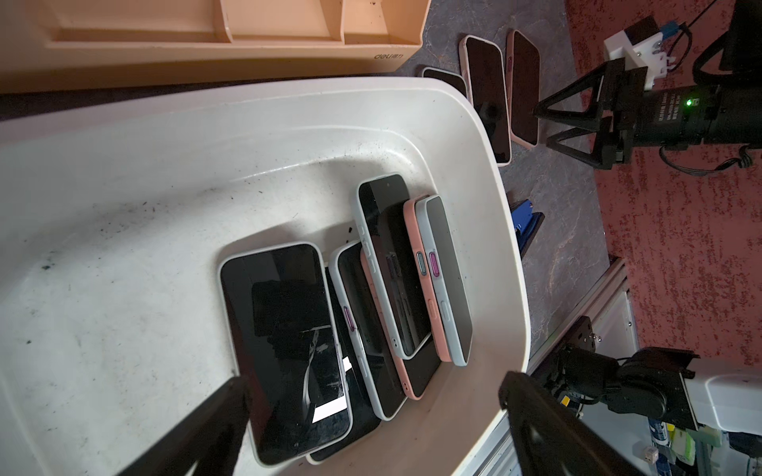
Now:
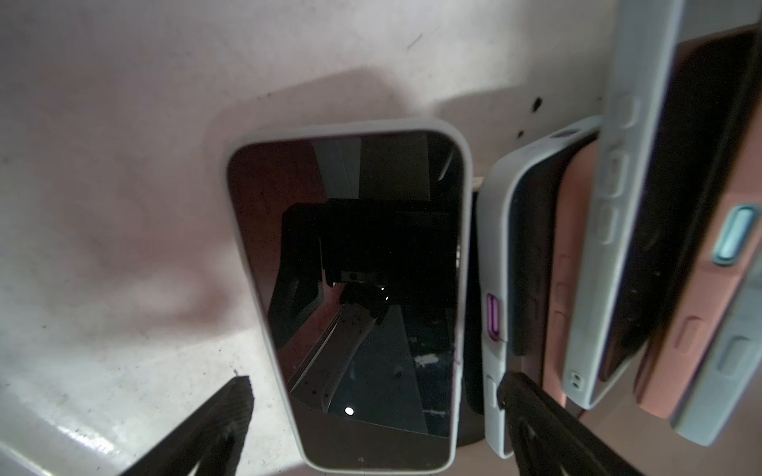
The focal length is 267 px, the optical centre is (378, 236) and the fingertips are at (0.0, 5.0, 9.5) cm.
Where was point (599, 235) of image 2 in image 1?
[372, 269]
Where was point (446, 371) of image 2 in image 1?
[332, 351]
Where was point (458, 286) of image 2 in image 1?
[329, 309]
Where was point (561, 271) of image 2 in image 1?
[372, 291]
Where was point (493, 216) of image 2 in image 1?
[334, 270]
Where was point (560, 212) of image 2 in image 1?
[363, 266]
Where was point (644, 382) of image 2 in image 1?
[435, 343]
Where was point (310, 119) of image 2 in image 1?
[255, 247]
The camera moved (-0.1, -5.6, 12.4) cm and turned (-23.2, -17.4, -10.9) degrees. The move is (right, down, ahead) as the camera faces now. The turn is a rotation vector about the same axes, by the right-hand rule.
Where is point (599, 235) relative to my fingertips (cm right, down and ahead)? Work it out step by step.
Same point in image 1: (372, 269)
Lens distortion: small
Without the rotation = (372, 269) rotated by (23.2, 17.4, 10.9) degrees = (461, 164)
Parallax in x = 461 − 599 = -138 px
Pixels from centre = 461 − 378 = 83 px
Depth = (focal length × move right − pixels from centre × move ahead) / parallax = (267 × (-0.1) − 83 × 12.4) / (-138) = (-26.7 − 1029.2) / (-138) = -1055.9 / (-138) = 7.7 cm
Right of the camera = (x − centre x) × depth / focal length = (599 − 378) × 7.7 / 267 = 6.4 cm
Down from the camera = (y − centre y) × depth / focal length = (235 − 236) × 7.7 / 267 = 0.0 cm
Offset = (right, down, depth) − fingertips = (6.4, 0.0, 7.7) − (0.0, 5.0, 9.5) = (6.4, -5.0, -1.8) cm
Would the fingertips close on that exact spot? no
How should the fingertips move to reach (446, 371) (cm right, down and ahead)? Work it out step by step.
Same point in image 1: (332, 351)
Lens distortion: small
Without the rotation = (332, 351) rotated by (23.2, 17.4, 10.9) degrees = (406, 234)
Parallax in y = 234 − 371 = -137 px
Pixels from centre = 234 − 236 = -2 px
Depth = (focal length × move down − pixels from centre × move ahead) / parallax = (267 × (-5.6) − (-2) × 12.4) / (-137) = (-1495.2 − (-24.8)) / (-137) = -1470.4 / (-137) = 10.7 cm
Right of the camera ≈ 2.8 cm
Down from the camera ≈ 5.1 cm
Offset = (right, down, depth) − fingertips = (2.8, 5.1, 10.7) − (0.0, 5.0, 9.5) = (2.8, 0.1, 1.2) cm
Would the fingertips close on that exact spot? maybe
